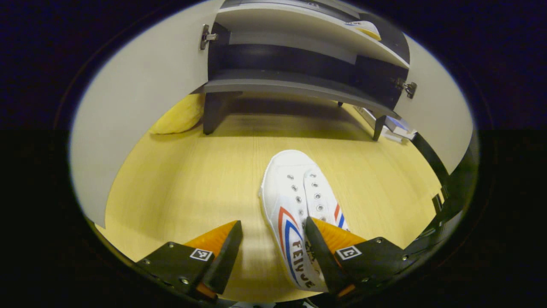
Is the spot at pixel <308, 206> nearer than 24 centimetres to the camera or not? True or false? true
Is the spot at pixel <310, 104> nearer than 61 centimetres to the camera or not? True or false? true
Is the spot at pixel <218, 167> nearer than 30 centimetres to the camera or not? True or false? true
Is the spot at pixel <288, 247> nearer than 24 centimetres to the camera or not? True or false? true
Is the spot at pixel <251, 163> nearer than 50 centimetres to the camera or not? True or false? true
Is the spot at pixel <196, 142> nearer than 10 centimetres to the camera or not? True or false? false
